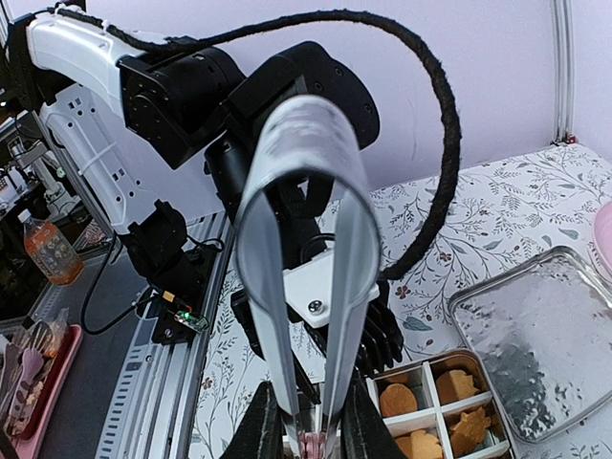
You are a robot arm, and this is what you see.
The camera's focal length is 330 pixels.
[request] In this photo, does pixel (x=439, y=219) lie less than 20 centimetres from the point the shot was taken from?
[reply] Yes
[request] How far away from the viewer does pixel (x=191, y=309) sit in cm?
[reply] 41.7
[request] In terms of depth, which comes first from the camera: pixel (x=546, y=48) or pixel (x=488, y=263)?
[reply] pixel (x=488, y=263)
[request] I need the actual distance from pixel (x=546, y=48) to pixel (x=209, y=18), not the on-screen one. In cm, please.
[reply] 61.9
[request] depth of pixel (x=305, y=82)
In cm, please.
[reply] 14.8
[request] Find the depth of pixel (x=209, y=18). In cm, please.
[reply] 43.3
[request] From this vantage point, how far off is pixel (x=361, y=32) in cm?
[reply] 45.5
